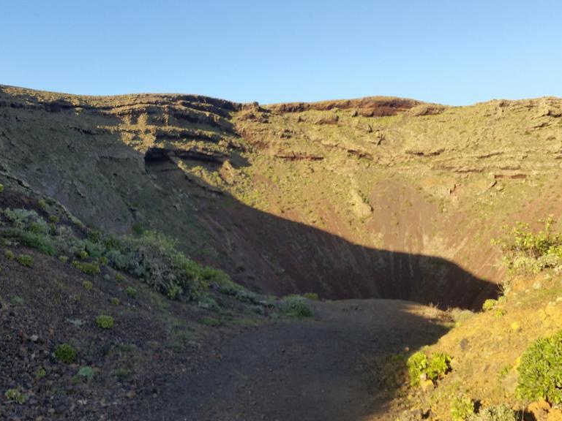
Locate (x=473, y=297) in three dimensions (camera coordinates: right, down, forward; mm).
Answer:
(17733, 7967, 39526)

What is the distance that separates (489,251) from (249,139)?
36020 millimetres

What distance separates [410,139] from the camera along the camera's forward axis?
210 ft

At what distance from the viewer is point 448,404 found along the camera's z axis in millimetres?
9904

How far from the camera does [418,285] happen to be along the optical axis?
44.1 m

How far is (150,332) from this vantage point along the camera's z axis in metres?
15.9

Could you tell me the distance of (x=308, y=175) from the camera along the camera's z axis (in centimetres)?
5949

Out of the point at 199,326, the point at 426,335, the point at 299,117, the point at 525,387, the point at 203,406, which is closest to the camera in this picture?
the point at 525,387

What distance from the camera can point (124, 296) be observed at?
18.3 m

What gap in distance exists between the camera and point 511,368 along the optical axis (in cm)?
971

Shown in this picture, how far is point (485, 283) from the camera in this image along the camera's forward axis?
132 feet

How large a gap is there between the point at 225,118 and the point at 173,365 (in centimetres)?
5723

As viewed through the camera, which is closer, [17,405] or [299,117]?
[17,405]

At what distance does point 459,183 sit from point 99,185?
41.7 metres

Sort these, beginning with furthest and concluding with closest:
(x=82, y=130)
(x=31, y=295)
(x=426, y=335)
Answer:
(x=82, y=130), (x=426, y=335), (x=31, y=295)

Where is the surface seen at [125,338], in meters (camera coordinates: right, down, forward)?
(-5.21, 4.31, 14.70)

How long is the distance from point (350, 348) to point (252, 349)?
4254 millimetres

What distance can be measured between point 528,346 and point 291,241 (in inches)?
1544

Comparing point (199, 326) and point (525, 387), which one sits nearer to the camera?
point (525, 387)

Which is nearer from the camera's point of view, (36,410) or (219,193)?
(36,410)

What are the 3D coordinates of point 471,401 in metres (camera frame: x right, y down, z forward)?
(4.01, 4.03, 9.05)

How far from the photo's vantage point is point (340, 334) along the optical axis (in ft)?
67.9

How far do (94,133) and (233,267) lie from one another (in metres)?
24.8
